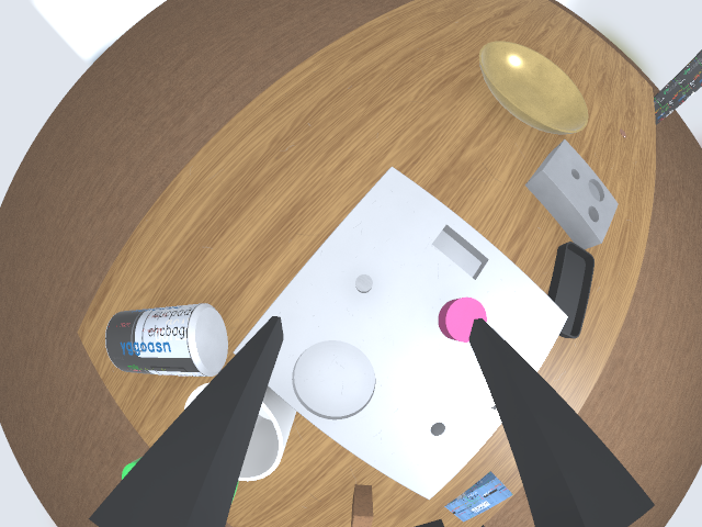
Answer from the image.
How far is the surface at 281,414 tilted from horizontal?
83°
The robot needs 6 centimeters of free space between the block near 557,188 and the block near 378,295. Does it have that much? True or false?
True
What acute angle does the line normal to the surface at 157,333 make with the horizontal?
75°
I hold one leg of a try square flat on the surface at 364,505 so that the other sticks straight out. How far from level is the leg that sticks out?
0°
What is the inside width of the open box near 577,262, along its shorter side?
5 centimeters
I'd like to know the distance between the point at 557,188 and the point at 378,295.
23 centimeters
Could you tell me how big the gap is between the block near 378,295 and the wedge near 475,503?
9 centimeters
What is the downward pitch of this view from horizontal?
79°
